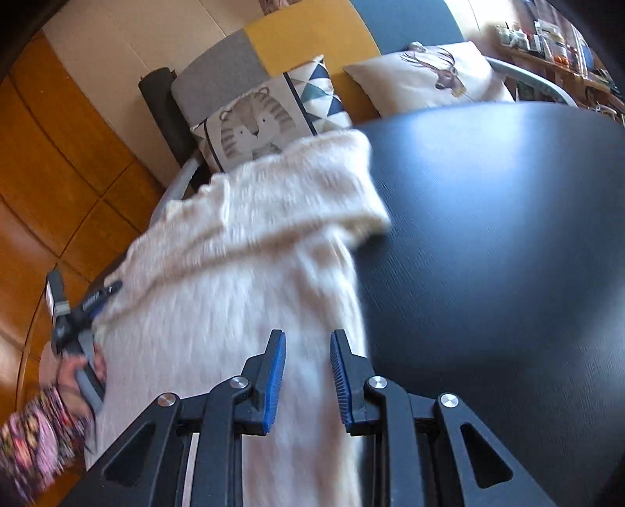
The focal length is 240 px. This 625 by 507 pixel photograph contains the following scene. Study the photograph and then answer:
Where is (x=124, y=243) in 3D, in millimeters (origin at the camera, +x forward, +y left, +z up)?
(921, 911, 140)

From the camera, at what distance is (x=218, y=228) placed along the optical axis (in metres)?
0.23

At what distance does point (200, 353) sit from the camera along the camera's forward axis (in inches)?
6.56

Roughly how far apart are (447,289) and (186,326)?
209mm

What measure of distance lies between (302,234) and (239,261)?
2.44 inches

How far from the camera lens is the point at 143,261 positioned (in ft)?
0.98

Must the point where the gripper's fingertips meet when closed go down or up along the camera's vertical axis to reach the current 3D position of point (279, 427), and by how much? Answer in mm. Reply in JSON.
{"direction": "down", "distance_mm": 50}

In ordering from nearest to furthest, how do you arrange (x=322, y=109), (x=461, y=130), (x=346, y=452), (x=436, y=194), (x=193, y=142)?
(x=346, y=452) → (x=436, y=194) → (x=461, y=130) → (x=322, y=109) → (x=193, y=142)

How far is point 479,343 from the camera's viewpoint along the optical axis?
10.7 cm

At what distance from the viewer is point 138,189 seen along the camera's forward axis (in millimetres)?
1051

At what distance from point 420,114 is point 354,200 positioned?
0.25m

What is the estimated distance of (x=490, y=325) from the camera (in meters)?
0.11

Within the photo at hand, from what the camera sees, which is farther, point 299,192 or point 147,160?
point 147,160

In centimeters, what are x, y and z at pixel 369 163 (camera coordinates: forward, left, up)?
(24.0, -6.7, 11.9)

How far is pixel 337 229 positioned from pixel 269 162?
154 millimetres

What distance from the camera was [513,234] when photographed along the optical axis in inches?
5.02

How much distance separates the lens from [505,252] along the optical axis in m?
0.12

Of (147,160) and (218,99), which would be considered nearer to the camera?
(218,99)

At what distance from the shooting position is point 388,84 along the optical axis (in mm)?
504

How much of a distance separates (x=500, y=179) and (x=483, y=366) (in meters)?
0.17

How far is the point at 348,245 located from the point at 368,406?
0.394 ft

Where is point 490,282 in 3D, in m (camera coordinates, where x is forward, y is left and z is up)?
(0.122, -0.116, -0.007)

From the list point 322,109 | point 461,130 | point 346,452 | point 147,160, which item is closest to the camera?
point 346,452

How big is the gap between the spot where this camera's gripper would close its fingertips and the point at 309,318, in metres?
0.02

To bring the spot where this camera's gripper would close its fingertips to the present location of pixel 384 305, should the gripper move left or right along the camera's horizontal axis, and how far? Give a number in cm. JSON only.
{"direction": "right", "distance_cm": 4.7}

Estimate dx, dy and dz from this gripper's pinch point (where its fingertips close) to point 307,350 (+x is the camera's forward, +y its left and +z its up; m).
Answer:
(0.003, 0.002, -0.008)

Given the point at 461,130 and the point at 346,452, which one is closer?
the point at 346,452
